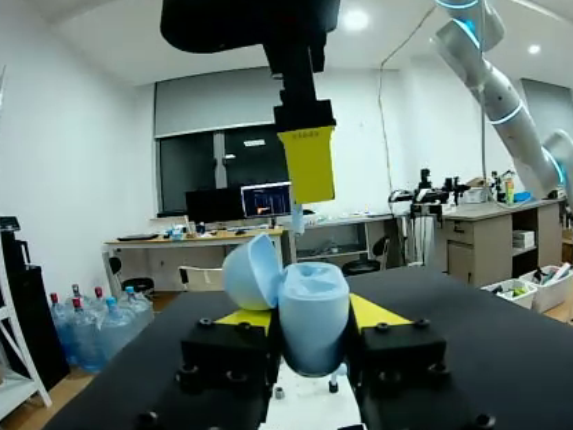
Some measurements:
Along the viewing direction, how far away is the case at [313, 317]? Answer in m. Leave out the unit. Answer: 0.09
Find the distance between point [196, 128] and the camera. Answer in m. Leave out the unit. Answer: 3.06
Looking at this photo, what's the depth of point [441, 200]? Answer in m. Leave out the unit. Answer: 1.92
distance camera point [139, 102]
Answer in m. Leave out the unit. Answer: 2.99
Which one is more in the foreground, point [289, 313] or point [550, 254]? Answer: point [289, 313]
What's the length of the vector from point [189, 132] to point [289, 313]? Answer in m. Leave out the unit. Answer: 3.31
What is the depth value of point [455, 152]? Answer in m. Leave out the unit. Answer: 2.80
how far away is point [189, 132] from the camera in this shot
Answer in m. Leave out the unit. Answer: 3.07
